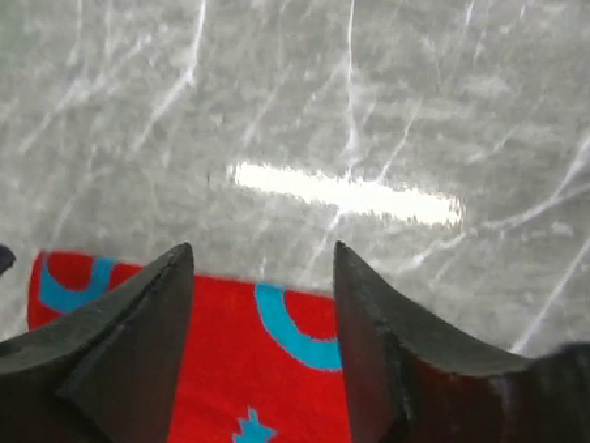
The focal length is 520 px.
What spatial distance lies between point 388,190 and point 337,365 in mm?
93

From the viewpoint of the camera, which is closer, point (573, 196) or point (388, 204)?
point (573, 196)

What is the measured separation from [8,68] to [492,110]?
15.66 inches

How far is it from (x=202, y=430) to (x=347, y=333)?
0.221 m

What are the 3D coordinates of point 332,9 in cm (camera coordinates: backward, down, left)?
(-29.2, -12.2, -2.2)

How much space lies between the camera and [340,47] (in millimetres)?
288

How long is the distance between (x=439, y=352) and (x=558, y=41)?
21.7 cm

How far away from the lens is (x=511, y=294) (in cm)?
24.0

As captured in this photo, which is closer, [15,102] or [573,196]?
[573,196]

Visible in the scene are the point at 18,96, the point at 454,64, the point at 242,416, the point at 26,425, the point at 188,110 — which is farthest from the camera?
the point at 18,96

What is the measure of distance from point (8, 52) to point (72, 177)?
0.150m

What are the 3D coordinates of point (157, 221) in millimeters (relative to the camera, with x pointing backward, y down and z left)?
(-338, 0, 91)

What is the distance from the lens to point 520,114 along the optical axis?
243 millimetres

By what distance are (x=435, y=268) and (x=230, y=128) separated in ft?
0.490

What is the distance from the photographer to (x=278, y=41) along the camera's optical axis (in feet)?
1.007

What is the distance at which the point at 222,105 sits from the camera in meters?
0.322

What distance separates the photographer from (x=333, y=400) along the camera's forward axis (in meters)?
0.265

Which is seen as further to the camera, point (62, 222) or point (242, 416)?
point (62, 222)

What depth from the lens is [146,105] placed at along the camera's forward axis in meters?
0.351

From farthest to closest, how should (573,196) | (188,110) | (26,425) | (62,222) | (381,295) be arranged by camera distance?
1. (62,222)
2. (188,110)
3. (573,196)
4. (381,295)
5. (26,425)

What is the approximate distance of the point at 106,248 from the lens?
1.173ft

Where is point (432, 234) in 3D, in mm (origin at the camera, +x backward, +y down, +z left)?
(-257, 6, -68)

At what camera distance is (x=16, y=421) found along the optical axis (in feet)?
0.172
